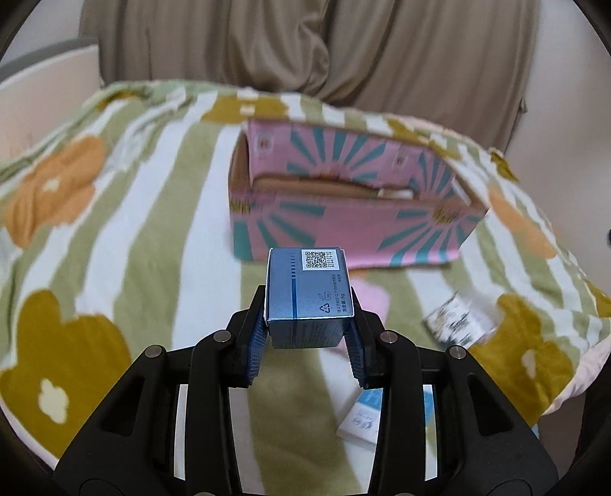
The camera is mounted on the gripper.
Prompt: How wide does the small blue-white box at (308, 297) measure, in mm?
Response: ~37 mm

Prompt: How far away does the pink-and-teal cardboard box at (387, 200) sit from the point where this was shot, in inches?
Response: ~8.8 in

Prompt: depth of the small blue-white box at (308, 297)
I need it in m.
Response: ~0.099 m

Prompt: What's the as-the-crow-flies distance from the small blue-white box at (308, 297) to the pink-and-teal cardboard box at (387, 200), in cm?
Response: ~15.9 cm

